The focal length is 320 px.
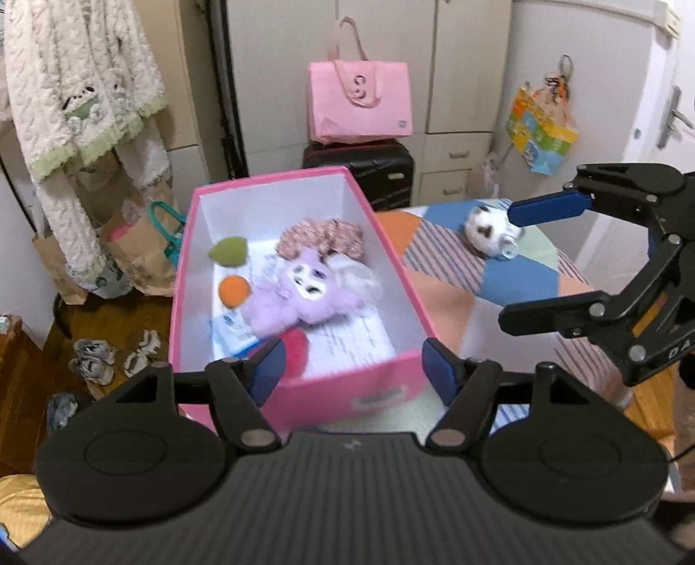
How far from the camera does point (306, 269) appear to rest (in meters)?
0.33

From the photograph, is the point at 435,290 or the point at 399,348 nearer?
the point at 399,348

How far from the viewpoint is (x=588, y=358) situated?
325 millimetres

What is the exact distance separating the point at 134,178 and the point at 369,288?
3.443 ft

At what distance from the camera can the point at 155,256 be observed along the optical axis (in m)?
0.93

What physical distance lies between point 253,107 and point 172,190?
1.662ft

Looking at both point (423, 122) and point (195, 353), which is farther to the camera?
point (423, 122)

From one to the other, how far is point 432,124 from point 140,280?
122.6cm

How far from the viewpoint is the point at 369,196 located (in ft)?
3.37

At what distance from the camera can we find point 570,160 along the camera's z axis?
851mm

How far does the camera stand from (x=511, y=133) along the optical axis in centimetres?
101.0

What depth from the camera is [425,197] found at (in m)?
1.41

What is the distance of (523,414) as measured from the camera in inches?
11.05

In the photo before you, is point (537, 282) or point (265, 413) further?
point (537, 282)

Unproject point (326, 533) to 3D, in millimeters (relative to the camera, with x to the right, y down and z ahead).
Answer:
(-4, 39, 36)

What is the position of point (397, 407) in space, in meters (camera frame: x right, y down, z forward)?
(0.046, 0.139, 0.300)

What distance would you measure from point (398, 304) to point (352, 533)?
272mm
